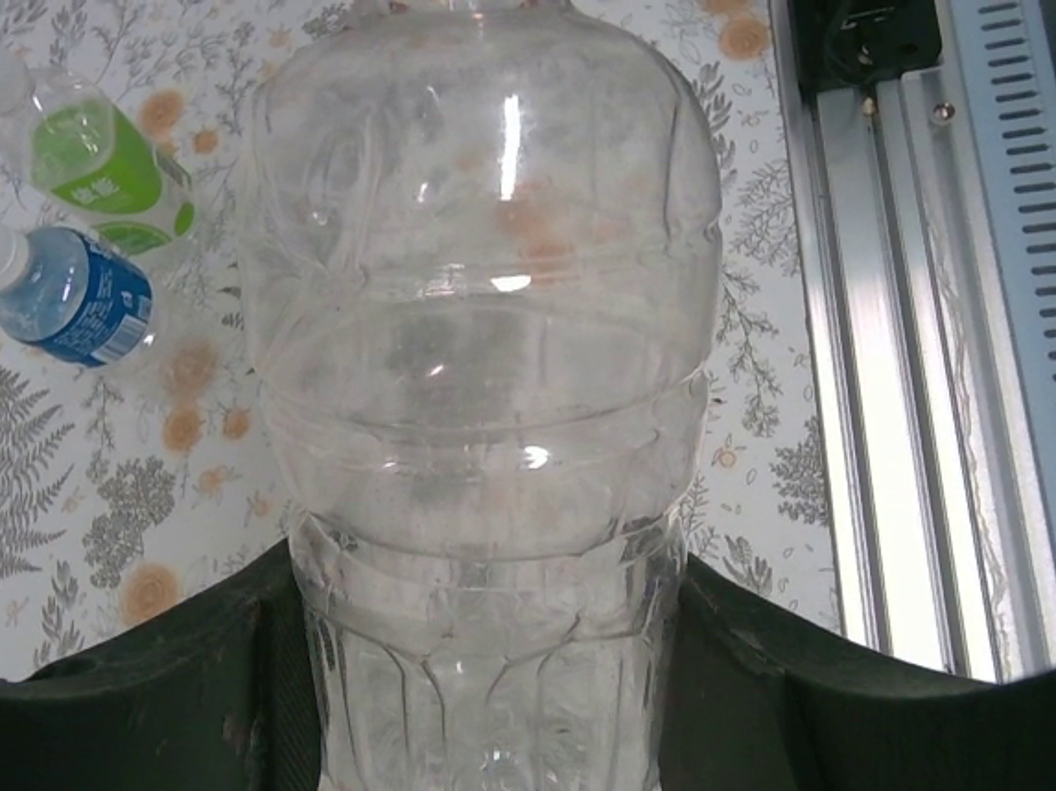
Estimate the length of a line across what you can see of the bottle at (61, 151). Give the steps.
True size ≈ 6.4 cm
Opposite edges: (36, 186), (104, 94)
Apparent size = √((104 − 36)² + (186 − 94)²) = 114 px
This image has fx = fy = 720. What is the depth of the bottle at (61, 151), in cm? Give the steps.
Distance = focal length × true size / apparent size = 720 × 6.4 / 114 = 40.4 cm
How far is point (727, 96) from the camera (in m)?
0.415
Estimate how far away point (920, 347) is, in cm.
35.2
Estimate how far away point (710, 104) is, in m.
0.416
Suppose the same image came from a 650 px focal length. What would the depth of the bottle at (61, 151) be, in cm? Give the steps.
Distance = focal length × true size / apparent size = 650 × 6.4 / 114 = 36.5 cm
